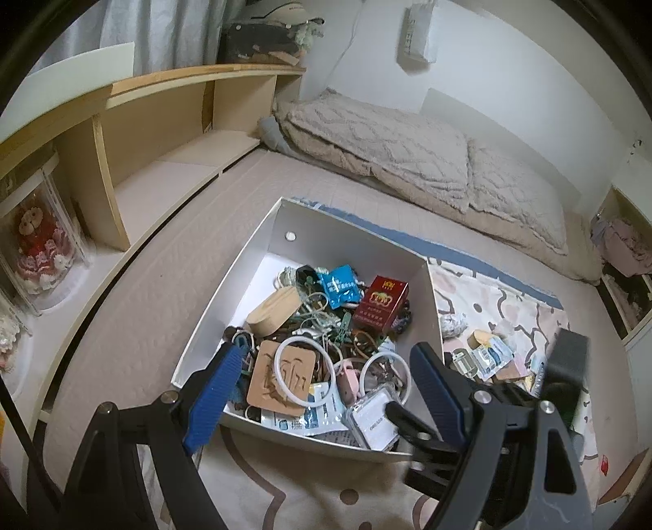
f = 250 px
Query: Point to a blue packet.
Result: [340, 285]
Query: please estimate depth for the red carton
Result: 14.0 in.
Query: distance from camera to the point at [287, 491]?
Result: 7.9 in.
